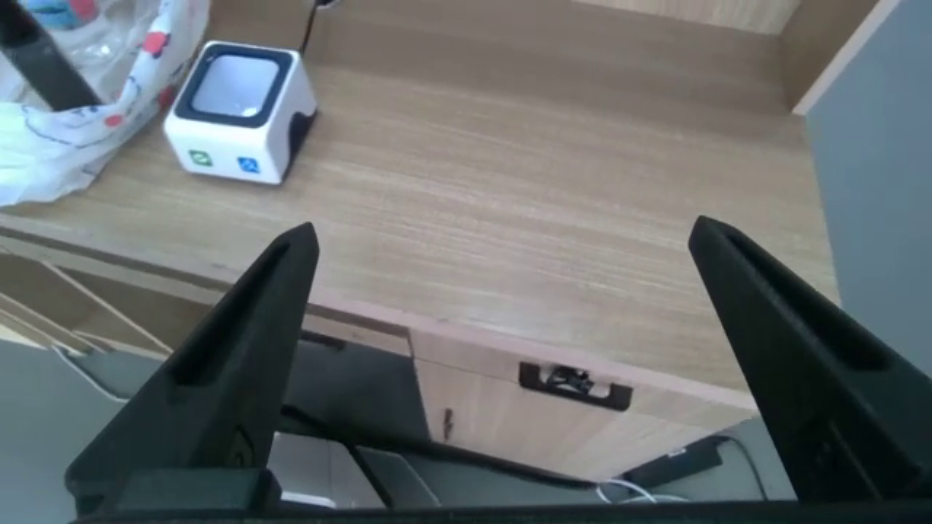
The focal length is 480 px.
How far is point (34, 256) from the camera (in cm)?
55.0
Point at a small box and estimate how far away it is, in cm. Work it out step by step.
Location: (243, 109)
Endpoints: (231, 177), (250, 46)
Size in the image = √((250 - 231)² + (177 - 46)²) = 132 px
True size ≈ 12.4 cm
Distance = focal length · true size / size in the image = 480 · 12.4 / 132 = 45.1 cm
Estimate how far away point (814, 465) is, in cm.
7.9
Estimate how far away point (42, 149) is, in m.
0.394
